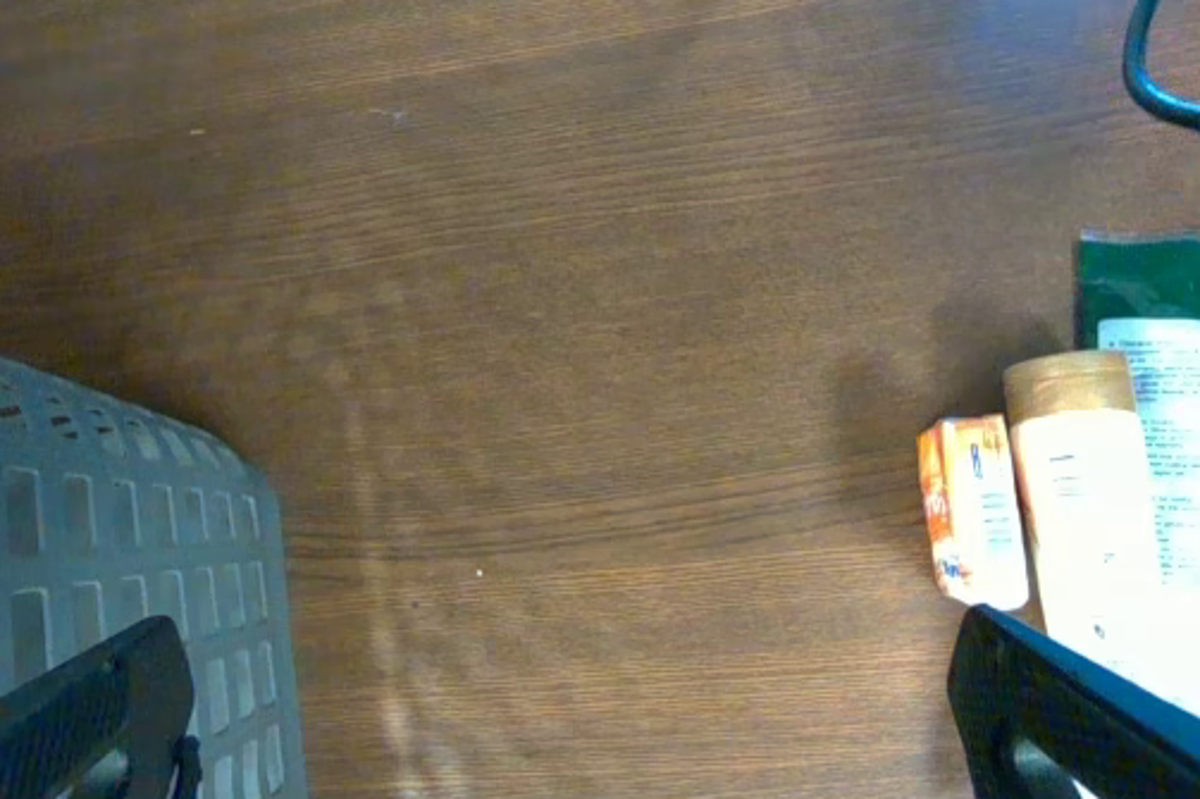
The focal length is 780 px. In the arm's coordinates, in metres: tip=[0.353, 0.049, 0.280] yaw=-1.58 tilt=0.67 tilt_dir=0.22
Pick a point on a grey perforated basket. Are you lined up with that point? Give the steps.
Grey perforated basket: pixel (34, 513)
Where the gripper would land if it went straight down: (676, 566)
Error right in the picture ≈ -0.175 m
Error up in the picture ≈ 0.018 m
Picture right, in the arm's axes = (cos(yaw), sin(yaw)) = (cos(-1.58), sin(-1.58)) = (-0.009, -1.000)
Picture up, in the arm's axes = (-sin(yaw), cos(yaw)) = (1.000, -0.009)
Move = error right × picture right + error up × picture up = -0.175 × (-0.009, -1.000) + 0.018 × (1.000, -0.009) = (0.020, 0.175) m
New position = tip + move = (0.353, 0.049) + (0.020, 0.175) = (0.373, 0.224) m
Distance to move = √(0.020² + 0.175²) = 0.176 m
Lined up (within 0.02 m)? 0.176 ≥ 0.02, so no
